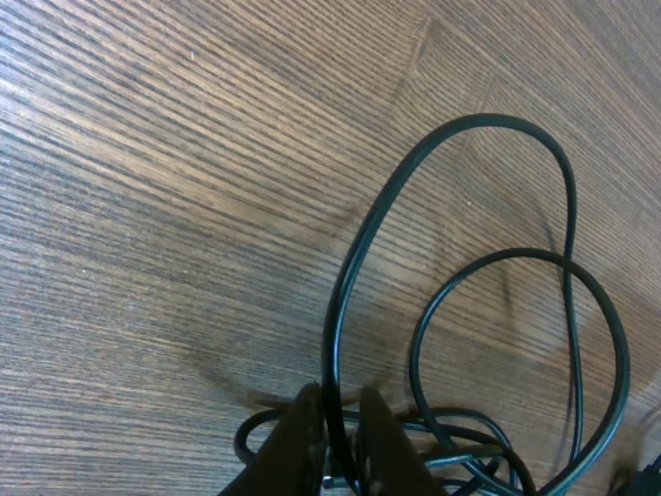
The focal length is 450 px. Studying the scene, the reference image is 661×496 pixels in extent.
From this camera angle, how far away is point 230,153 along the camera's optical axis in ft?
0.434

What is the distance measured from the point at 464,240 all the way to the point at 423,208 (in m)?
0.026

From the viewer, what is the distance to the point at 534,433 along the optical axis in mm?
216

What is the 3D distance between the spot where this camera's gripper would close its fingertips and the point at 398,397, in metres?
0.084

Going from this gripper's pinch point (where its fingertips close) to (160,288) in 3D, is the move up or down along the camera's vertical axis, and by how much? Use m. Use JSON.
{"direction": "up", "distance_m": 0.023}

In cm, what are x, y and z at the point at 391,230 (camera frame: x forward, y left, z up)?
(16.3, -2.2, 0.6)

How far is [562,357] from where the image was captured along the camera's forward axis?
220 mm

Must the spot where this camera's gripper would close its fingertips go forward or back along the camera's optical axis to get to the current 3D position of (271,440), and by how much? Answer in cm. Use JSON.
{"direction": "back", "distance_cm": 2.7}

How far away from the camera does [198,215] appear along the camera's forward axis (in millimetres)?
130

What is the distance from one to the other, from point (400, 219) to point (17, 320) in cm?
11.8

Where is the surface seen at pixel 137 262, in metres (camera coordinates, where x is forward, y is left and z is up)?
(0.123, 0.053, -0.004)

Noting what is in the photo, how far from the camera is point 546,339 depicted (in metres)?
0.213

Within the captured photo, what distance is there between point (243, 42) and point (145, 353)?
0.093 meters

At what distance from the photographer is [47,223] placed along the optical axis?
113 mm

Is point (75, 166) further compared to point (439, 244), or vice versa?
point (439, 244)

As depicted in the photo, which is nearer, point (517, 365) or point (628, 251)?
point (517, 365)

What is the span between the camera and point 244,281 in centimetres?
13.8

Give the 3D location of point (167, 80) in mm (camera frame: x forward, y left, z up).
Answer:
(122, 44, 45)

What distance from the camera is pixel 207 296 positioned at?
0.437ft

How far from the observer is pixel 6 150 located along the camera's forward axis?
0.107m

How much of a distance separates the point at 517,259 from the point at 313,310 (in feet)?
0.333

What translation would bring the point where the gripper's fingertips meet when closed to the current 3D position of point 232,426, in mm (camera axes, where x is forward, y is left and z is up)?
(46, 33, -22)

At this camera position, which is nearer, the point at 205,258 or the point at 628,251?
the point at 205,258

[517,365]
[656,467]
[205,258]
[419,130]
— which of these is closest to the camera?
[205,258]

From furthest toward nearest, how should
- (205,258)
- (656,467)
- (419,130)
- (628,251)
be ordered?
(656,467), (628,251), (419,130), (205,258)

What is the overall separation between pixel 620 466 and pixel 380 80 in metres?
0.269

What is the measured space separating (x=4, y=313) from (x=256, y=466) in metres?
0.086
